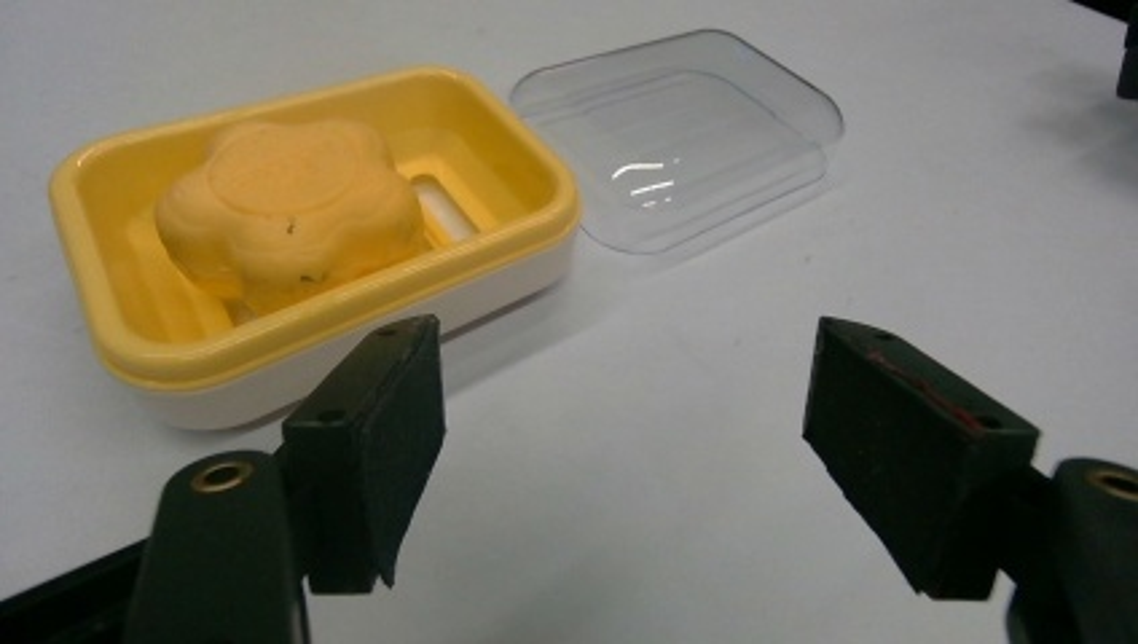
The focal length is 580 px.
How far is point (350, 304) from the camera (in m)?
0.141
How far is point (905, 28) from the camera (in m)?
0.366
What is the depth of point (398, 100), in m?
0.205
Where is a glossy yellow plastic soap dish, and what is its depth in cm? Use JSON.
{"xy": [218, 360], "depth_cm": 12.9}
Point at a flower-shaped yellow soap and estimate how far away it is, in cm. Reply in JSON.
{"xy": [293, 216], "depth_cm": 14.2}
